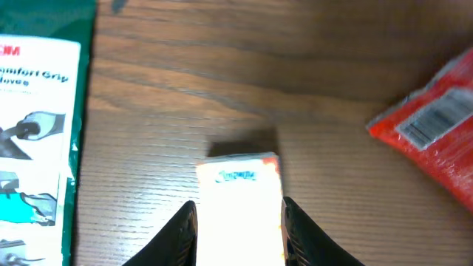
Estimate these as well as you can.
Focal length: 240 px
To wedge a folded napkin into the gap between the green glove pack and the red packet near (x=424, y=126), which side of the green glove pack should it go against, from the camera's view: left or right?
Right
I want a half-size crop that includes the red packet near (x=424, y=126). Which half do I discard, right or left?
Left
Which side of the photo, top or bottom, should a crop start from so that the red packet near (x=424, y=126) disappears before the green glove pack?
Bottom
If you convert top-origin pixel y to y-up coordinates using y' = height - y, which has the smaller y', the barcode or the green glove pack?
The barcode
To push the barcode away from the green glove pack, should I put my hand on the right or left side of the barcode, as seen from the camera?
Left
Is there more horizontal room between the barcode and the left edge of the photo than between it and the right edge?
Yes
